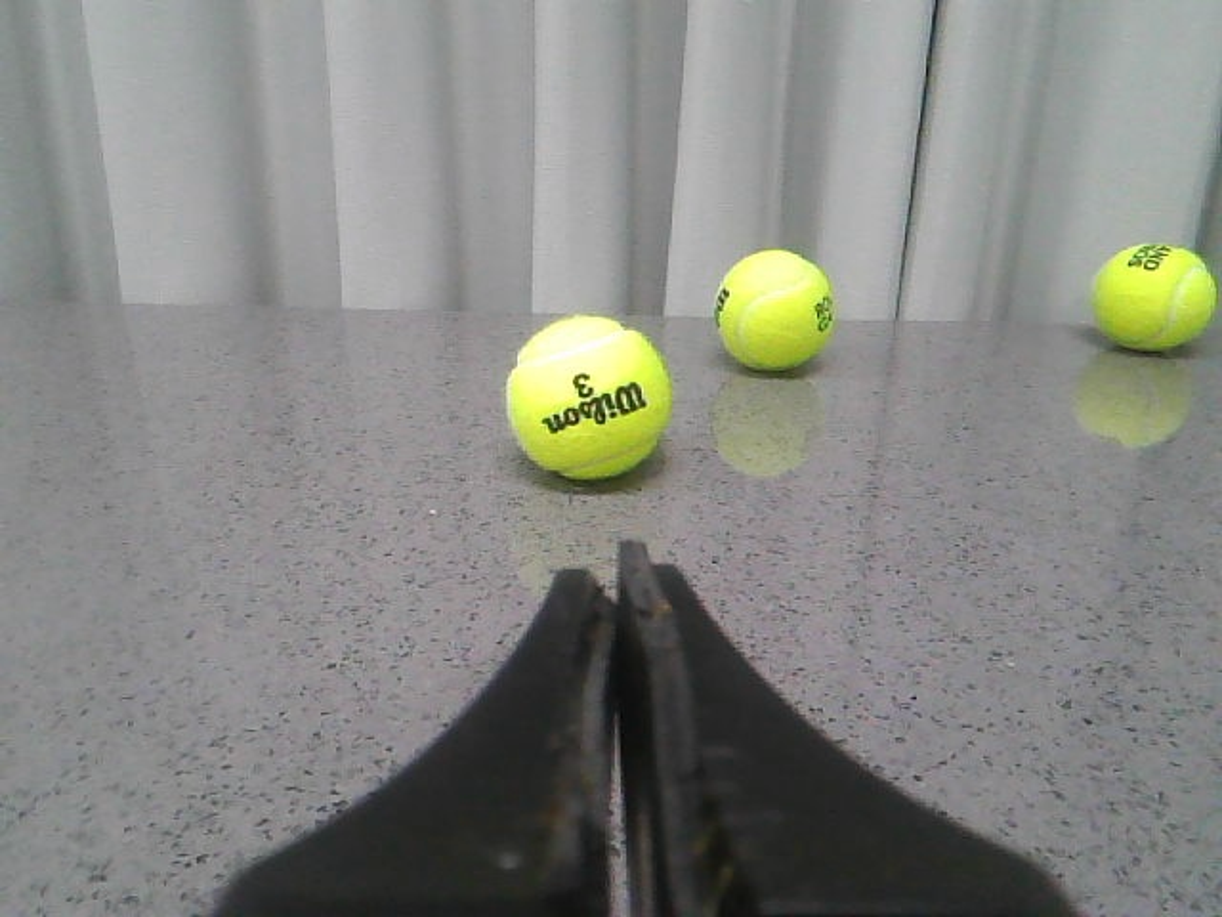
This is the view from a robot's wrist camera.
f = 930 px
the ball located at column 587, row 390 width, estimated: 0.067 m
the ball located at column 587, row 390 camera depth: 0.365 m
